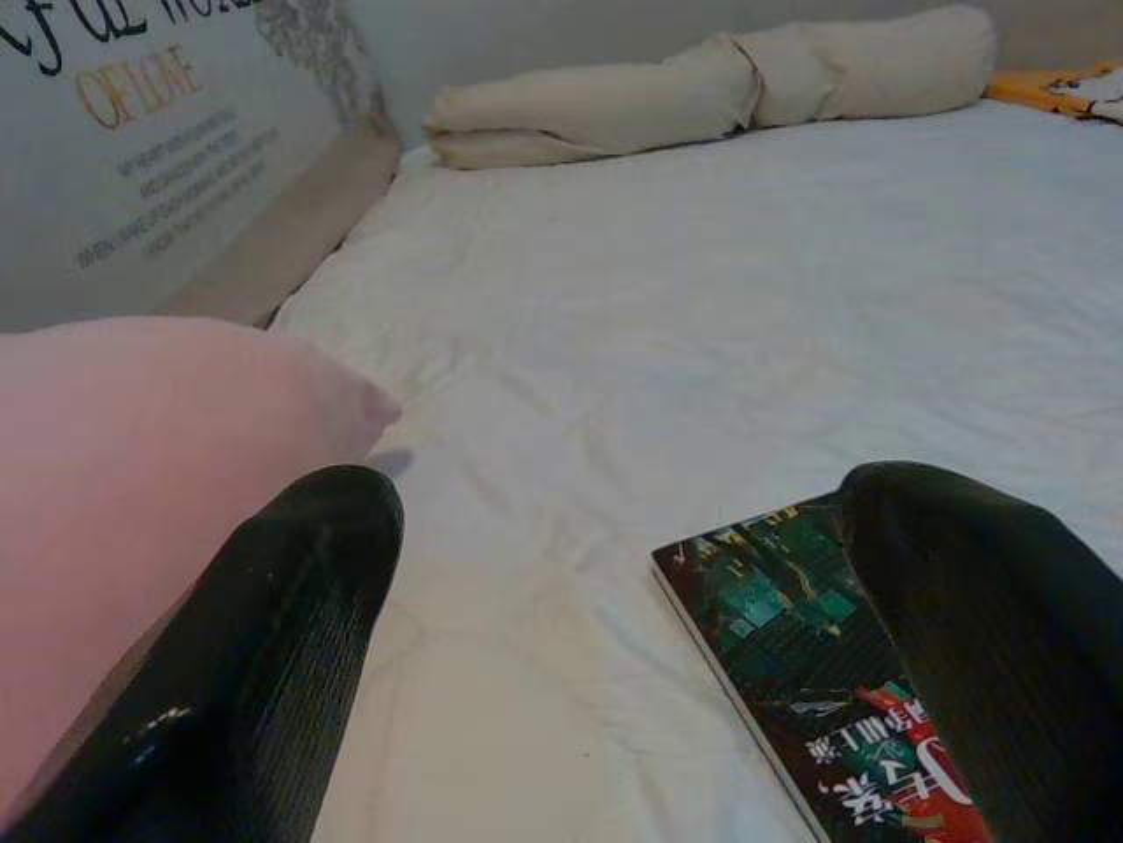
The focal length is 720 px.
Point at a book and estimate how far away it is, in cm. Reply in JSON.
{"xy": [765, 592], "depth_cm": 34.2}
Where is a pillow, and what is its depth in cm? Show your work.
Location: (720, 79)
Edge pixels: (431, 142), (755, 80)
Apparent span = sqrt((755 - 431)^2 + (142 - 80)^2) = 330 px
Real span ≈ 50.7 cm
Distance from the camera = focal length * real span / apparent span = 720 * 50.7 / 330 = 110.6 cm
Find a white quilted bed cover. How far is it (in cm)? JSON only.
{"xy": [641, 352], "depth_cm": 57.5}
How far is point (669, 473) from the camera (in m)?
0.44
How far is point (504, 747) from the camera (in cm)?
29.5
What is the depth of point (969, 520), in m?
0.08
